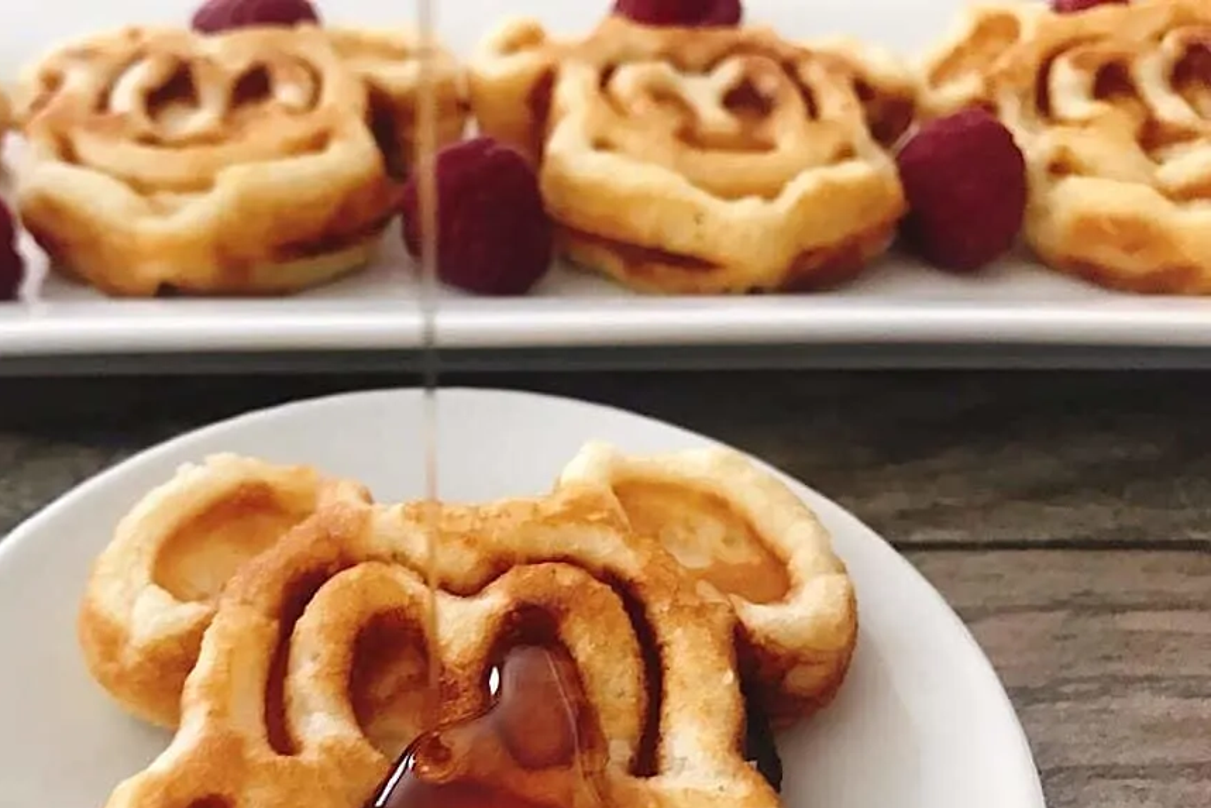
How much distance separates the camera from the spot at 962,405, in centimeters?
Close to 36.3 cm.

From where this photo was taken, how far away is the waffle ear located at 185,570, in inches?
I'd estimate 11.8 in.

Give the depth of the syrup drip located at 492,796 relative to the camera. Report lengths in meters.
Maybe 0.265 m.

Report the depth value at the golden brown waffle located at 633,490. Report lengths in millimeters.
Depth: 304 mm.

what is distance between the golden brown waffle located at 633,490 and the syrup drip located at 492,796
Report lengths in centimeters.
It comes to 5.3 cm.

